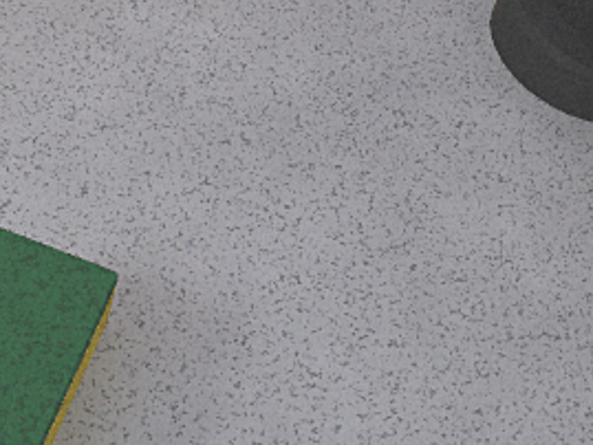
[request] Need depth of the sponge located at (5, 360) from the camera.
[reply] Looks like 19.9 in.
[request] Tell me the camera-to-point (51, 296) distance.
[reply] Roughly 20.8 in from the viewpoint.
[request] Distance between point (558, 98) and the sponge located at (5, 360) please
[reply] About 13.5 in.
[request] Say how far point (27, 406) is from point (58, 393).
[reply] Looks like 0.5 in.
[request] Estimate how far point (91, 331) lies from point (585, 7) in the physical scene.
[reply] ~12.9 in
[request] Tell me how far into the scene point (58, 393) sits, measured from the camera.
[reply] About 19.8 in.
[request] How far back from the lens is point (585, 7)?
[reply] I'd estimate 27.4 in.
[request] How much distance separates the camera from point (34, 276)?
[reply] It's 20.9 in away.
